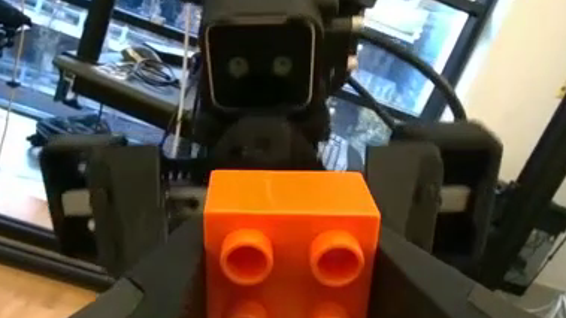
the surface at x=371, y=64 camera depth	365.5 cm
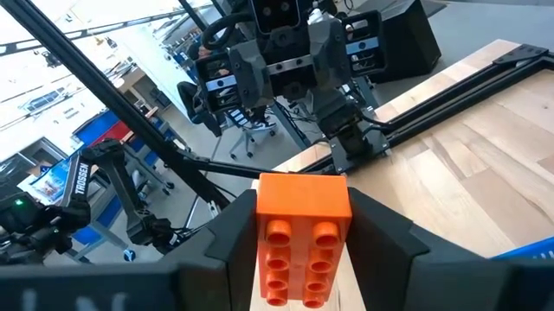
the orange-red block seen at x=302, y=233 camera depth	9.2 cm
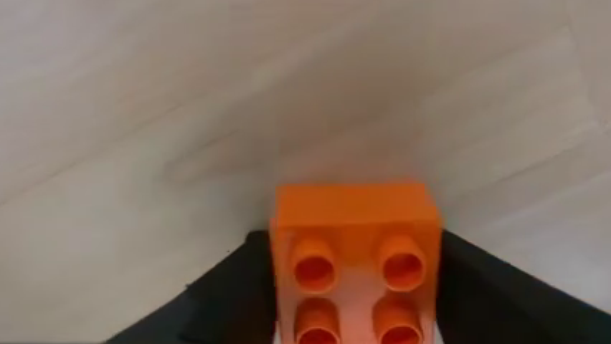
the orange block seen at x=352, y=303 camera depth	9.1 cm
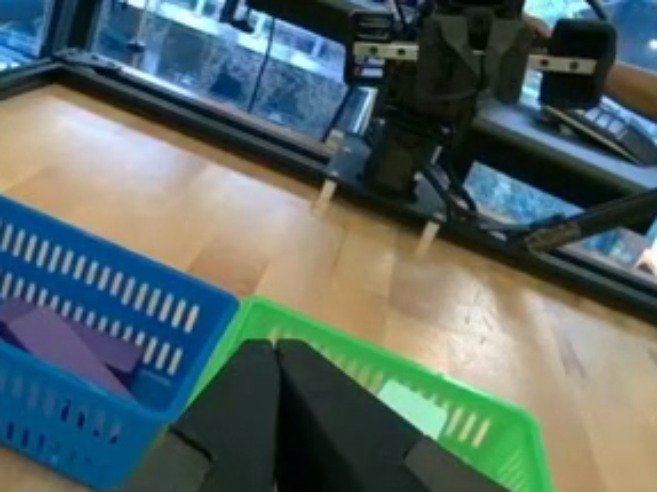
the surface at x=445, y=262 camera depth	72.3 cm
